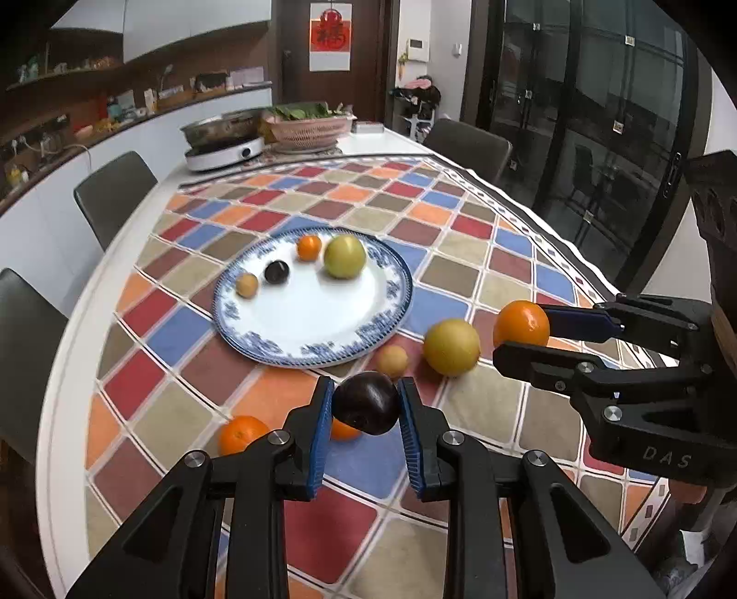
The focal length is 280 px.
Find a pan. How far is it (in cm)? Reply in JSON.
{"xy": [223, 131], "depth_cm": 56.0}
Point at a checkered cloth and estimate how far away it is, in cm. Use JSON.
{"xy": [460, 258], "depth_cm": 36.1}
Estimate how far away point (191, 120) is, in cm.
123.8
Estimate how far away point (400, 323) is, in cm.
26.1
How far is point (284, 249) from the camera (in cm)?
34.7
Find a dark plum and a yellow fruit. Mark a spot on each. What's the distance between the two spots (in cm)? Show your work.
Dark plum: pixel (365, 402), depth ≈ 10.5 cm
Yellow fruit: pixel (451, 346), depth ≈ 21.2 cm
Gap across the image ≈ 6.7 cm
Depth gap = 21.2 − 10.5 = 10.7 cm
Total distance = √(gap across the image² + depth gap²) = √(6.7² + 10.7²) = 12.6 cm
